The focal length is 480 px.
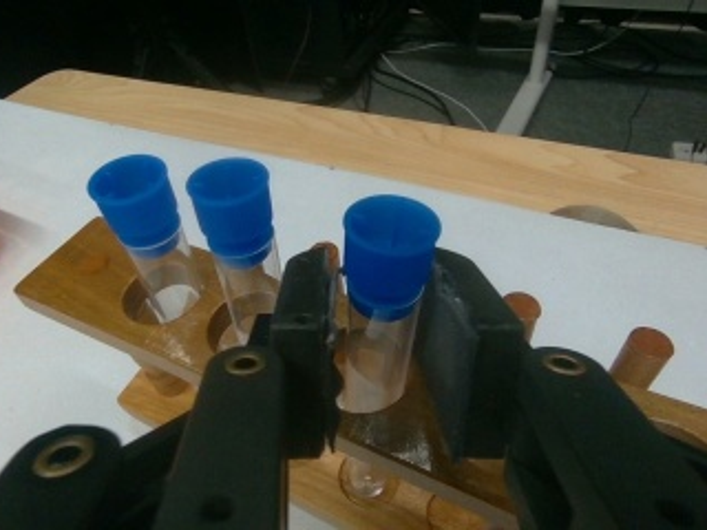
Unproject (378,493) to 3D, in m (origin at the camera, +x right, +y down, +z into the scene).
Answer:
(0.008, 0.074, 0.157)

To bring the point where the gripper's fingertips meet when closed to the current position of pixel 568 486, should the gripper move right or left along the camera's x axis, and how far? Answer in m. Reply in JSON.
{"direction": "right", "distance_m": 0.020}

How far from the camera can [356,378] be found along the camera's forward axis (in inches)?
3.34

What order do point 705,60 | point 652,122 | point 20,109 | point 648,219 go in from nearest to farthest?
point 648,219 < point 20,109 < point 652,122 < point 705,60

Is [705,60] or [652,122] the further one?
[705,60]

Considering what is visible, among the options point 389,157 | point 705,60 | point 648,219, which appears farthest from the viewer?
point 705,60

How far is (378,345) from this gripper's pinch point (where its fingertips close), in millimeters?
33

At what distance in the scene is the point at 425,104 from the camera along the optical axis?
1.565 m

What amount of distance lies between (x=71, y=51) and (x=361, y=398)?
151.2 cm

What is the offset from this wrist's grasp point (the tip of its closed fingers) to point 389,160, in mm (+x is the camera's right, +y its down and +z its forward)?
(22, -80, 227)

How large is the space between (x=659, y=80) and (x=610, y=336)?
65.60 inches

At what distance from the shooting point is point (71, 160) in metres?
0.342

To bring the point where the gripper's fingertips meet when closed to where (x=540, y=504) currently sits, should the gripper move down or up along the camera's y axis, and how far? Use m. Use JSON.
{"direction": "down", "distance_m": 0.025}

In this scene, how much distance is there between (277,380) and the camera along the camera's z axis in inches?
2.54

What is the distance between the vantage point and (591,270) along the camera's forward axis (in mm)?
233

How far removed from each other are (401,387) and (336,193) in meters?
0.211

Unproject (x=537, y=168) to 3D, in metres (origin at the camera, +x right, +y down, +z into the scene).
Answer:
(0.119, -0.062, 0.318)

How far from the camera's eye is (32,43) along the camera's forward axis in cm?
113.8

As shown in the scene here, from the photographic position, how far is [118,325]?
0.124 meters

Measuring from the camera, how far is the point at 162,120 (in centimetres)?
40.9

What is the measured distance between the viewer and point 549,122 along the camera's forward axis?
142.2cm

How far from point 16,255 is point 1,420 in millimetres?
115

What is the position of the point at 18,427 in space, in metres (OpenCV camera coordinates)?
(-0.145, 0.070, 0.199)

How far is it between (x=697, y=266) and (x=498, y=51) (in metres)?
1.756

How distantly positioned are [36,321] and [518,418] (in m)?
0.252

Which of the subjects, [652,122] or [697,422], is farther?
[652,122]
